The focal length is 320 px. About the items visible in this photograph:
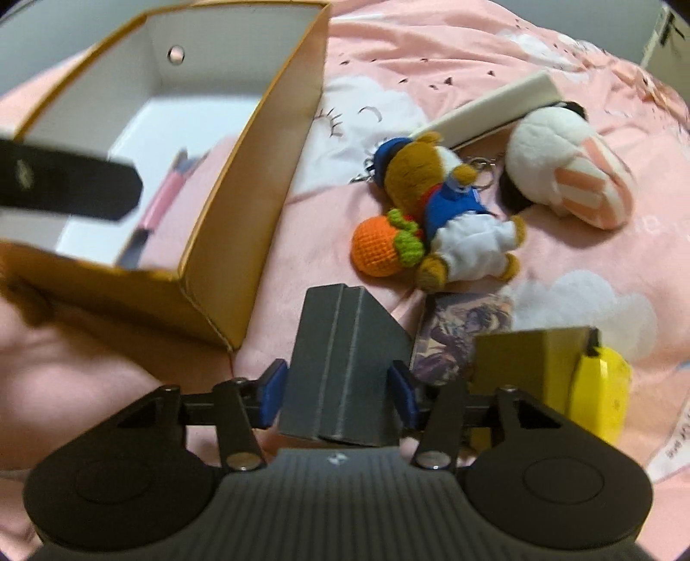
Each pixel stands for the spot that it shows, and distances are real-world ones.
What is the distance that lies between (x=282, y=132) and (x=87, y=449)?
200mm

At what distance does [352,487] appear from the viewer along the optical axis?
50 mm

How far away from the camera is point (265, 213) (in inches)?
7.97

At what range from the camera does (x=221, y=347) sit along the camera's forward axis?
0.649 ft

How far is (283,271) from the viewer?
0.22m

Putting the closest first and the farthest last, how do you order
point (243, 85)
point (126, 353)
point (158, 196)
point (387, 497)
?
point (387, 497) < point (158, 196) < point (126, 353) < point (243, 85)

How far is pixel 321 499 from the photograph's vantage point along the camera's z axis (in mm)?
47

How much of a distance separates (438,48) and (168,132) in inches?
15.28

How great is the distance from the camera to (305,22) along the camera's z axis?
9.39 inches

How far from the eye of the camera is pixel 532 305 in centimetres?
17.4

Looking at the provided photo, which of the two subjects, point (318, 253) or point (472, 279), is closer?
point (472, 279)

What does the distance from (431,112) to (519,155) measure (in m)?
0.16

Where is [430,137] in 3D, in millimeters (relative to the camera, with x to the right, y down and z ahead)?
(65, -109, 206)

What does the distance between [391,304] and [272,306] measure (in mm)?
81

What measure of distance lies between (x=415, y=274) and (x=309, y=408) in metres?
0.14

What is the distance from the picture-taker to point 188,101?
0.996 ft

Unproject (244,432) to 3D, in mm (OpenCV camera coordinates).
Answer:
(-21, 32, 67)

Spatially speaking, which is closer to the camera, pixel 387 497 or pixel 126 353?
pixel 387 497

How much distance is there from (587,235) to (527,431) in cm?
17.7

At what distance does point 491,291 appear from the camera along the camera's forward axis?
19.2 cm

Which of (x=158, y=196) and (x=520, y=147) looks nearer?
(x=158, y=196)

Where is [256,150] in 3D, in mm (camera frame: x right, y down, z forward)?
(-42, -71, 151)

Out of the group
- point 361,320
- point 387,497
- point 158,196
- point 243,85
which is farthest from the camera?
point 243,85
